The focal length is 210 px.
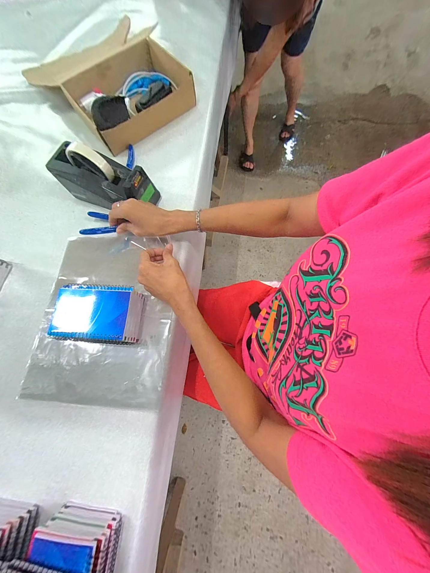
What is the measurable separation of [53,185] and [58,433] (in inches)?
20.84

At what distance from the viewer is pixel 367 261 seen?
200 millimetres

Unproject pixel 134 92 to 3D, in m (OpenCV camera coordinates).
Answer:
(-0.219, -0.530, 0.567)

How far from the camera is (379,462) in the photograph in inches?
5.32

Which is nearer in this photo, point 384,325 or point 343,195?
point 384,325

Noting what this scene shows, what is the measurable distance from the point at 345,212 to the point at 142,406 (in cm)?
42.0

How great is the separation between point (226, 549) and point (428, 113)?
261.7 centimetres

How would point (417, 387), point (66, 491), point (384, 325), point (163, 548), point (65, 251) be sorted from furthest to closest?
1. point (163, 548)
2. point (65, 251)
3. point (66, 491)
4. point (384, 325)
5. point (417, 387)

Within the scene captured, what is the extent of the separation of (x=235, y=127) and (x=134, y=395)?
71.05 inches

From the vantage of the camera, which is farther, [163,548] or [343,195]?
[163,548]

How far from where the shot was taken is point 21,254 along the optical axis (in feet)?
1.484

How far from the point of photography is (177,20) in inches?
25.51

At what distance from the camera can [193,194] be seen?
1.573ft

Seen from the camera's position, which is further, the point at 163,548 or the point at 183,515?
the point at 183,515

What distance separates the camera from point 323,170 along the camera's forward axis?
1376mm

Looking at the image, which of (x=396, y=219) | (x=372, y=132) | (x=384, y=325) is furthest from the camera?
(x=372, y=132)

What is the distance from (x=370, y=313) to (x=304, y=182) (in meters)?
1.466

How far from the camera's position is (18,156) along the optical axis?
0.553 m

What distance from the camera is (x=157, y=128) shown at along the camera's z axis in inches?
21.12

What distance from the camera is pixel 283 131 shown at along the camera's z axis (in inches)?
56.69

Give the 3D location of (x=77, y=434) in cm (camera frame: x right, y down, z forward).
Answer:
(-22.8, 24.6, 34.5)

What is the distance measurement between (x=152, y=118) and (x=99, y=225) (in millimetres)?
291

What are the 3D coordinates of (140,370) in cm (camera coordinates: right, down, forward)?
(-13.3, 15.0, 37.2)
